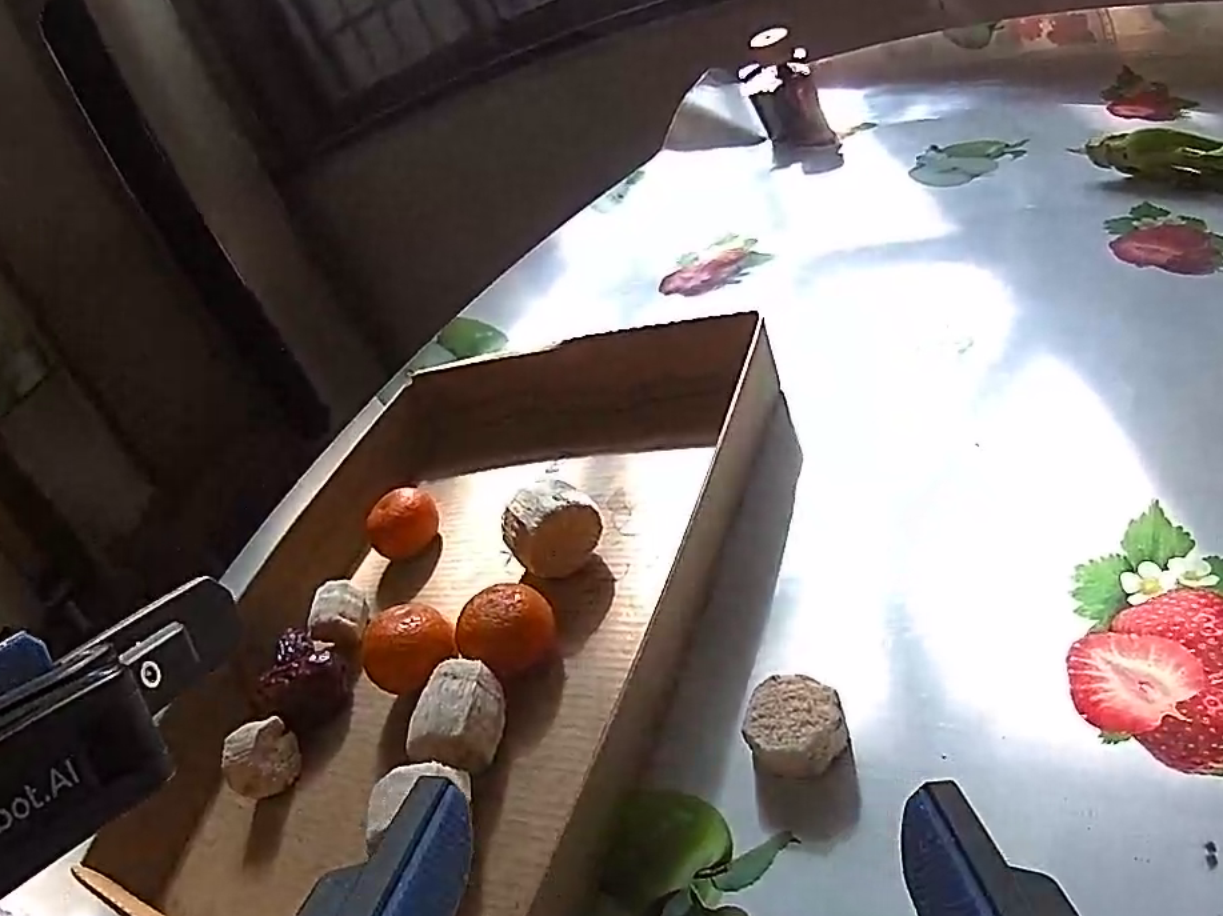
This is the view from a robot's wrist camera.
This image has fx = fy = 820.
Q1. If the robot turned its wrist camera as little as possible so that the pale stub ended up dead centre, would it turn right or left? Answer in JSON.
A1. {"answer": "right"}

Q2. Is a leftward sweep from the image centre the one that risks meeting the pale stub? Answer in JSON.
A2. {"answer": "no"}

